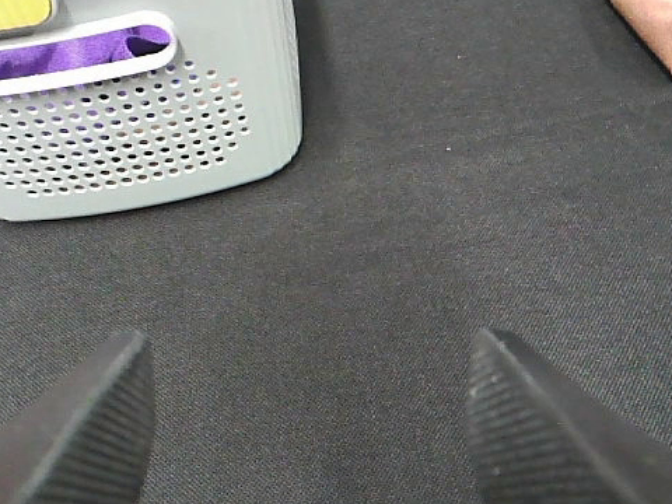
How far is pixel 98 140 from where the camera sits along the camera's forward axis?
40.5 centimetres

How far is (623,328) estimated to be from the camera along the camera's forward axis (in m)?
0.395

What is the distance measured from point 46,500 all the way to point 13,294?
403 millimetres

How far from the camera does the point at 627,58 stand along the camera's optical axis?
0.516m

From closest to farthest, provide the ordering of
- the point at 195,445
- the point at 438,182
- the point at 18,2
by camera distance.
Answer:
the point at 18,2 → the point at 195,445 → the point at 438,182

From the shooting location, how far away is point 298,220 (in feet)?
1.493

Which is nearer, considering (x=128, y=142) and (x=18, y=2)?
(x=18, y=2)

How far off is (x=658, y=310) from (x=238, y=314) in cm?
23.9

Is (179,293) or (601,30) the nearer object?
(179,293)

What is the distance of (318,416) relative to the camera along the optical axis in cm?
37.9

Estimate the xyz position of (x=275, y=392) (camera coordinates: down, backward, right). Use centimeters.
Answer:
(7.7, -38.8, -3.4)

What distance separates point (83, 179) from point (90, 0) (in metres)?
0.143

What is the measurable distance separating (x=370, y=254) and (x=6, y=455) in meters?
0.362

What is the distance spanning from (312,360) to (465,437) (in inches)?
3.59

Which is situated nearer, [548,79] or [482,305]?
[482,305]

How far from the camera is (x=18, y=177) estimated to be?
42.4cm

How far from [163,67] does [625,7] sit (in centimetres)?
36.6

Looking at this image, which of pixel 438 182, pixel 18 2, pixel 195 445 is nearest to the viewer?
pixel 18 2

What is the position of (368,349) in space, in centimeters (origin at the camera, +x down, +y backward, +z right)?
(5.5, -39.9, 1.8)

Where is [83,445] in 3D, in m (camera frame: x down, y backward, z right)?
(0.024, -0.088, -0.032)

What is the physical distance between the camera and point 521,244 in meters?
0.431

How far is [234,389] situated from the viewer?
391mm

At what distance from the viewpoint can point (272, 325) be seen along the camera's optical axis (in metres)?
0.412
